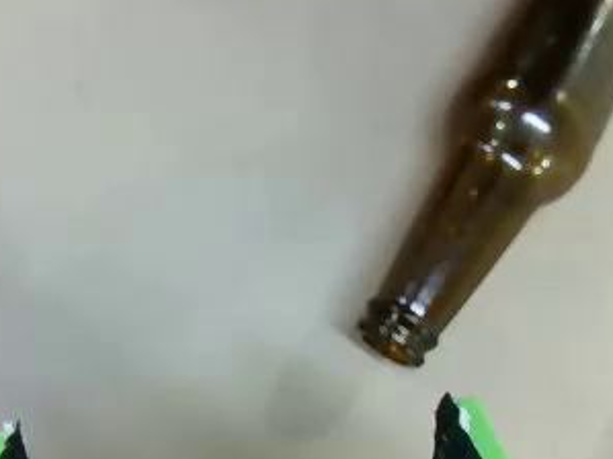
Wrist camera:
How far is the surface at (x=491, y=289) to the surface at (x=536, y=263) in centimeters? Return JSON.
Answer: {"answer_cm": 2.3}
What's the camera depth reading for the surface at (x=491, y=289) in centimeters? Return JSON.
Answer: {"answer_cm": 27.9}
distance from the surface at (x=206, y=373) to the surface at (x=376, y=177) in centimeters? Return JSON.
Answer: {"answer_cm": 9.3}
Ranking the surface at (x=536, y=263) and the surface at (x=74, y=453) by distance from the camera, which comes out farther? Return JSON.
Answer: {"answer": "surface at (x=536, y=263)"}
